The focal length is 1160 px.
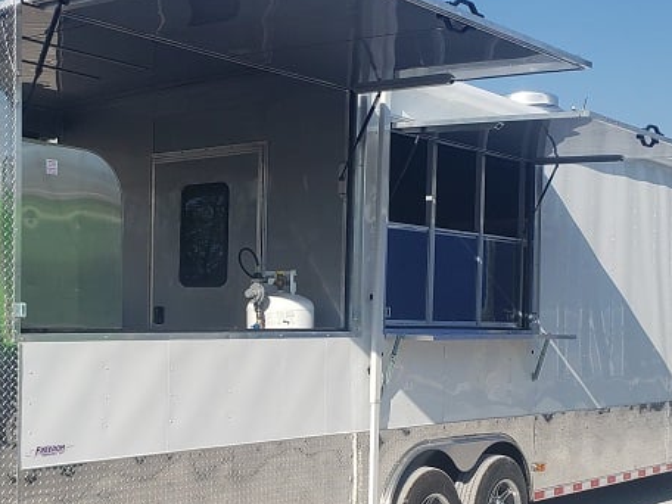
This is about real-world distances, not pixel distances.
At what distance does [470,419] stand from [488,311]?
86 cm

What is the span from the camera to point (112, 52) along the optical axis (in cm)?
606

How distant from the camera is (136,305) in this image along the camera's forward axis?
7.49m

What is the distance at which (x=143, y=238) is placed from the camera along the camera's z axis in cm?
742

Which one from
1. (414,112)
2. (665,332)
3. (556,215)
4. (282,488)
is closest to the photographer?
(282,488)

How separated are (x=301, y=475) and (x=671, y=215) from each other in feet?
17.3

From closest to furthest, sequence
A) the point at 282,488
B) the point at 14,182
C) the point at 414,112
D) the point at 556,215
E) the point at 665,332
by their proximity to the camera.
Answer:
the point at 14,182
the point at 282,488
the point at 414,112
the point at 556,215
the point at 665,332

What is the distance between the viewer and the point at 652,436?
9.39 metres

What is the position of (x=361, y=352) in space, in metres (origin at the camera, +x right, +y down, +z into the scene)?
(0.14, 0.54, 6.22)

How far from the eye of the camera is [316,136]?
6516mm

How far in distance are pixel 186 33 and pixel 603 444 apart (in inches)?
189

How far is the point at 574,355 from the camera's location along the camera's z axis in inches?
329

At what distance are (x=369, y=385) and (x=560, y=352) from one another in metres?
2.35

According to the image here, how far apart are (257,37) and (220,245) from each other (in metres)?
1.75

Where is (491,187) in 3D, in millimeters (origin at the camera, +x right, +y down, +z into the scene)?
(1005, -412, 7760)

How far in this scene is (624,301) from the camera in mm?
9089

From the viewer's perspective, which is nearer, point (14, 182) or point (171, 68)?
point (14, 182)

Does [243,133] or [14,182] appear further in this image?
[243,133]

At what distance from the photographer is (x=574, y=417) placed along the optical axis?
8.32 m

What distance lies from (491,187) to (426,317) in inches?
44.8

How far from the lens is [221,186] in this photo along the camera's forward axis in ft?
22.9

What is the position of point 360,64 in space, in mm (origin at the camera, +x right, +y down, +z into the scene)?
(116, -953, 6020)

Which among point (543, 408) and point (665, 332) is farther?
point (665, 332)
